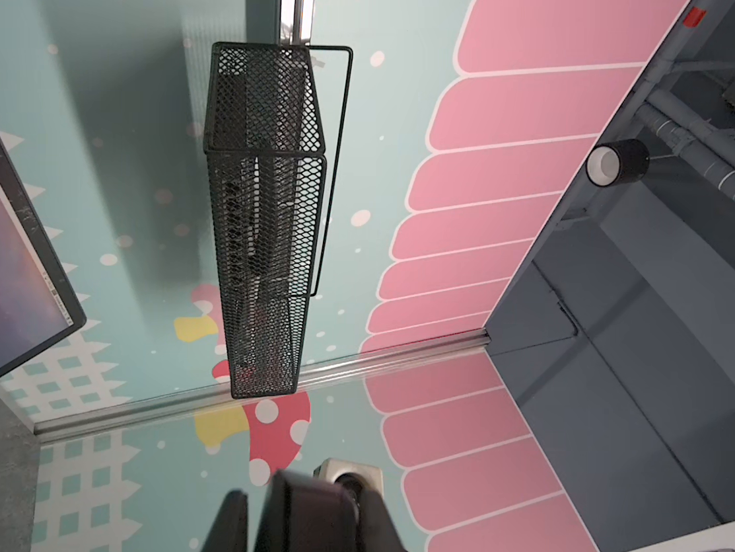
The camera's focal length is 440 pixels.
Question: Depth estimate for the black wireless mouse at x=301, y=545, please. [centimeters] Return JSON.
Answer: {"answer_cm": 7.0}

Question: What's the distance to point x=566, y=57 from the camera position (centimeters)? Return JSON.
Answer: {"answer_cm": 59.9}

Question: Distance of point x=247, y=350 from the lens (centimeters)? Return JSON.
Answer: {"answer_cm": 48.3}

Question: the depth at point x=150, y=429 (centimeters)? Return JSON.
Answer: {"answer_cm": 80.6}

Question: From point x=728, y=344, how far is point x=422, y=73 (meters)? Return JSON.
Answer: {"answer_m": 2.252}

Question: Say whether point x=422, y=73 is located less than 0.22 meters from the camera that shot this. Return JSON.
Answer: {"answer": false}

